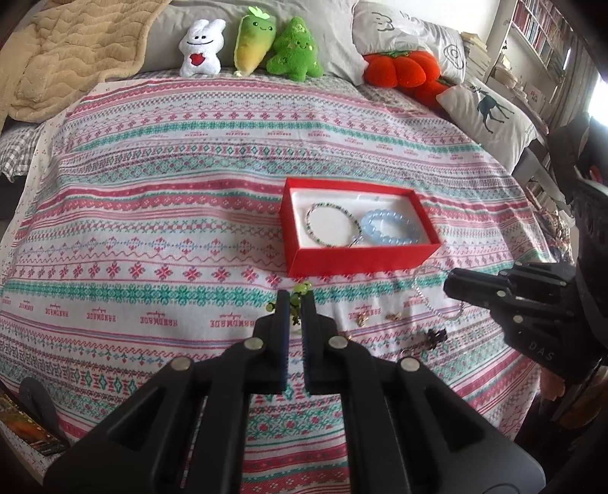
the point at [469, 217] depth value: 36 centimetres
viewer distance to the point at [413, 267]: 27 centimetres
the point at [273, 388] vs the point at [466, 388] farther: the point at [466, 388]
